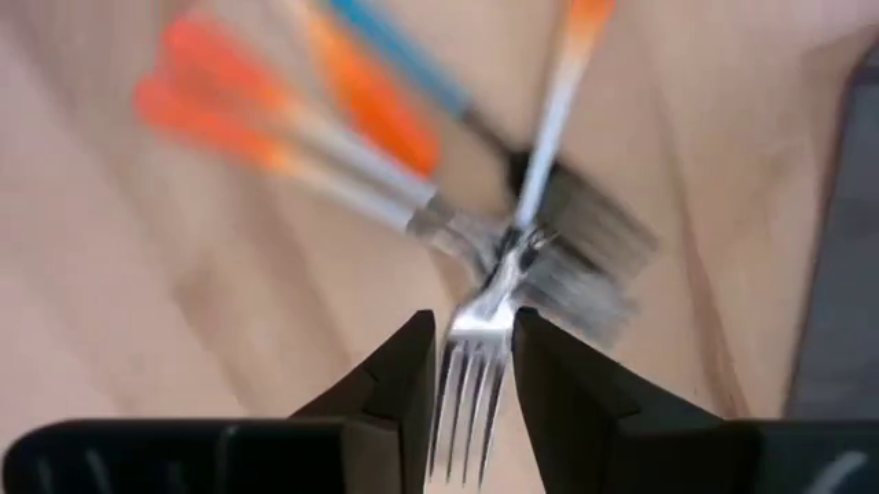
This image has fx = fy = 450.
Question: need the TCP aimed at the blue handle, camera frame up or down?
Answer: up

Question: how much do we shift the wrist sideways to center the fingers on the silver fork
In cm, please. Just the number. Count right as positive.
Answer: +0.7

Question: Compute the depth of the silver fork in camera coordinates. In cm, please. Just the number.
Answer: 16.4

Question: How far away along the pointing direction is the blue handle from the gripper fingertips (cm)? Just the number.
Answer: 5.6

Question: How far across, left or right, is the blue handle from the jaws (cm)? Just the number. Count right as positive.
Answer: -2.5

